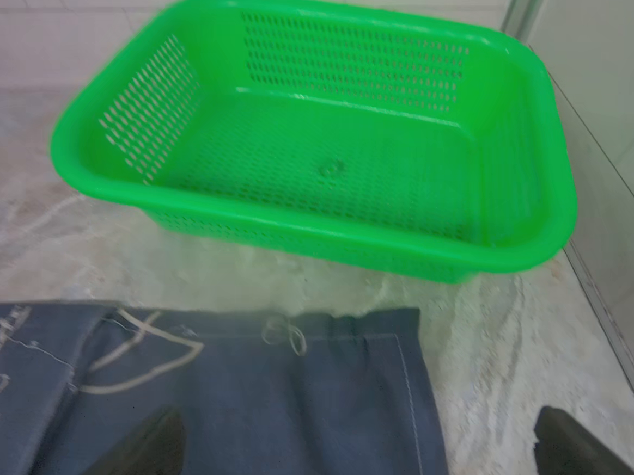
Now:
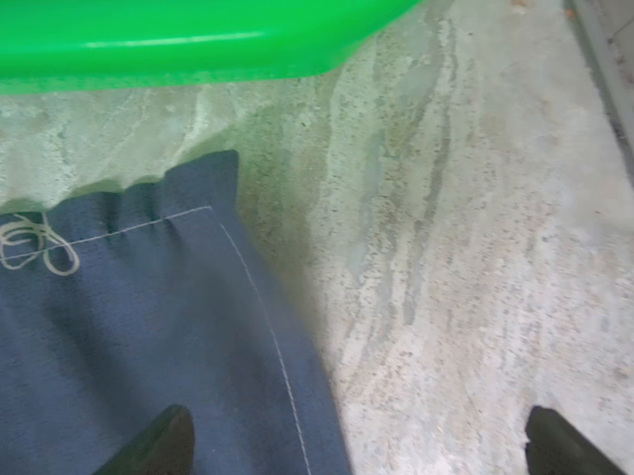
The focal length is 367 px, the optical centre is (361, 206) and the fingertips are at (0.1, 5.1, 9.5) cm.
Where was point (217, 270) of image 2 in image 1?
[384, 375]
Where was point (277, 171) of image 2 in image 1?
[423, 328]
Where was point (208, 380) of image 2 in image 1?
[373, 444]
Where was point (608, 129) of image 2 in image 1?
[612, 353]
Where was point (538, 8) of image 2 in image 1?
[566, 281]
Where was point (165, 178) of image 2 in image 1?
[367, 316]
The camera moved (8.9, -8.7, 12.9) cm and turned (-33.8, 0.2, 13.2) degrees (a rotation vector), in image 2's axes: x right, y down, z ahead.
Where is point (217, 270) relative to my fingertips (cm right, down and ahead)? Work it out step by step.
In image 1: (384, 375)
Lens distortion: small
Without the rotation = (384, 375) rotated by (33.8, -0.2, -13.2) degrees = (392, 140)
Disparity in x = 392 - 217 = 175 px
Pixels from centre = 392 - 361 = 31 px
Depth = (focal length · move right - pixels from centre · move ahead) / disparity = (367 · 8.9 - 31 · 12.9) / 175 = (3266.3 - 399.9) / 175 = 2866.4 / 175 = 16.4 cm
Right of the camera ≈ -6.5 cm
Down from the camera ≈ 2.7 cm
Offset = (right, down, depth) - fingertips = (-6.5, 2.7, 16.4) - (0.1, 5.1, 9.5) = (-6.6, -2.4, 6.9) cm
If I closed now, would that point be between the fingertips? no
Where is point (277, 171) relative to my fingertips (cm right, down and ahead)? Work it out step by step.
In image 1: (423, 328)
Lens distortion: small
Without the rotation = (423, 328) rotated by (33.8, -0.2, -13.2) degrees = (422, 89)
Disparity in x = 422 - 277 = 145 px
Pixels from centre = 422 - 361 = 61 px
Depth = (focal length · move right - pixels from centre · move ahead) / disparity = (367 · 8.9 - 61 · 12.9) / 145 = (3266.3 - 786.9) / 145 = 2479.4 / 145 = 17.1 cm
Right of the camera = (x - centre x) · depth / focal length = (277 - 361) · 17.1 / 367 = -3.9 cm
Down from the camera = (y - centre y) · depth / focal length = (171 - 206) · 17.1 / 367 = -1.6 cm
Offset = (right, down, depth) - fingertips = (-3.9, -1.6, 17.1) - (0.1, 5.1, 9.5) = (-4.0, -6.7, 7.6) cm
If I closed now, would that point be between the fingertips? no
